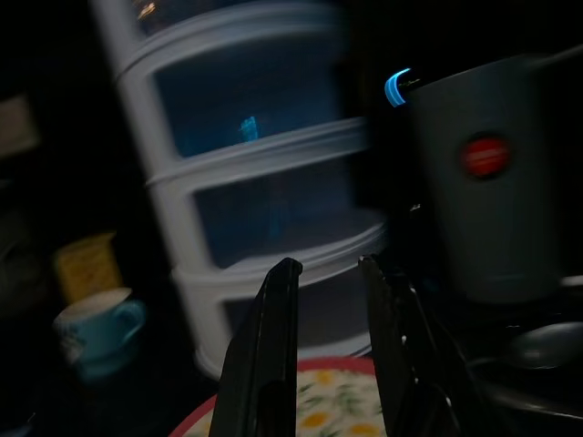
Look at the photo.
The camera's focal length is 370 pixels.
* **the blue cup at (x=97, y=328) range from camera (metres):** 0.438
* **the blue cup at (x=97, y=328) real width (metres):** 0.102
